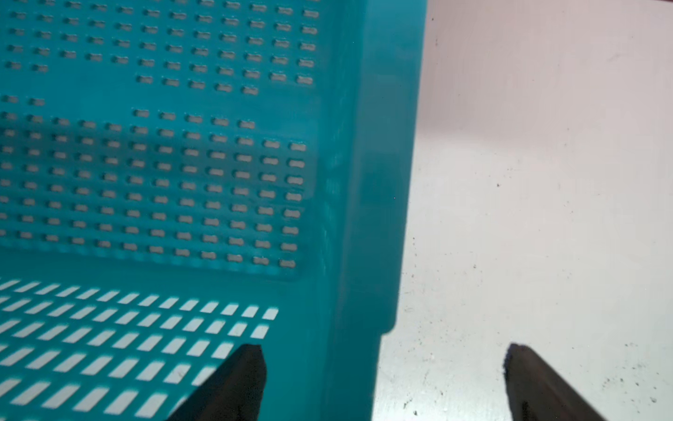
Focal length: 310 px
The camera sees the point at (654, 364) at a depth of 16 centimeters.
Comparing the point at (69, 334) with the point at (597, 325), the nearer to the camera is the point at (69, 334).
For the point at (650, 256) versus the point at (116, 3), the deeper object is the point at (116, 3).
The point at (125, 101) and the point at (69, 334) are 12 centimeters apart.
